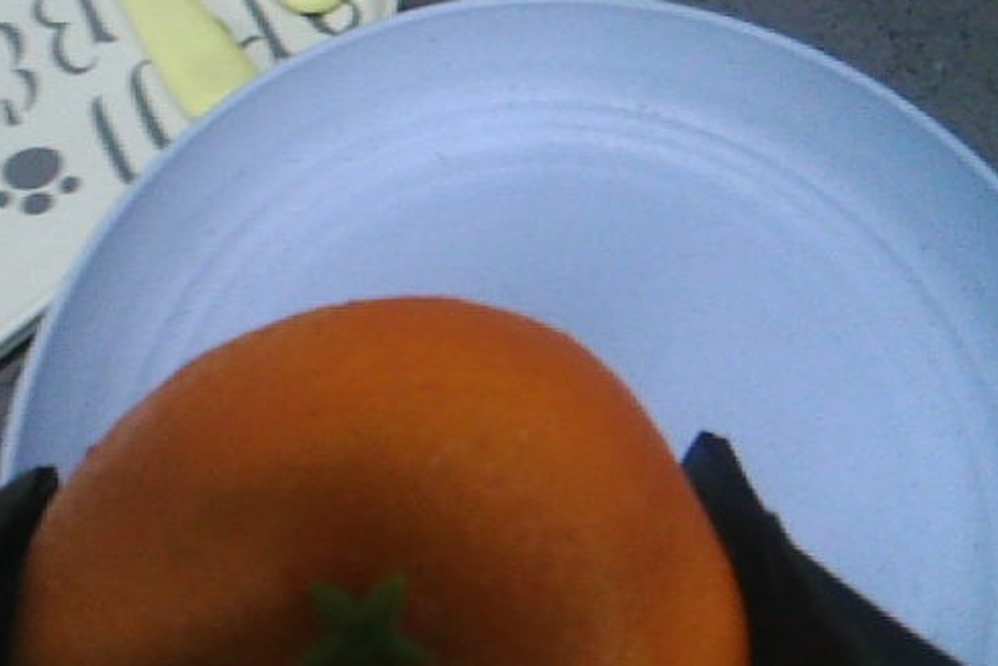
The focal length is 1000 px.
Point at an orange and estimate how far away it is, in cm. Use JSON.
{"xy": [382, 601], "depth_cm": 7.8}
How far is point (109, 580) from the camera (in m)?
0.085
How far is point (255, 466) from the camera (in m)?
0.084
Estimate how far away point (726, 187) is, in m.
0.247
